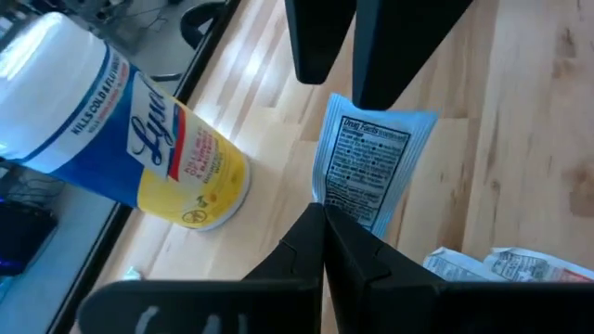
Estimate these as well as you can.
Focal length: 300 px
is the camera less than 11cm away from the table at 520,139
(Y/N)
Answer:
N
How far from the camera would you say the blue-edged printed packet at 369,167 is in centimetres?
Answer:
10.3cm
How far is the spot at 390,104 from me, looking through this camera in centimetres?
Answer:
8.6cm
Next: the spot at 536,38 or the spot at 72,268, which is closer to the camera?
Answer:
the spot at 536,38
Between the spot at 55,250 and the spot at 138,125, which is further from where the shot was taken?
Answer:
the spot at 55,250
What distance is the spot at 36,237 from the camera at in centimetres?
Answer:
231.1cm
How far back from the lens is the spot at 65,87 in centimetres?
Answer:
18.4cm
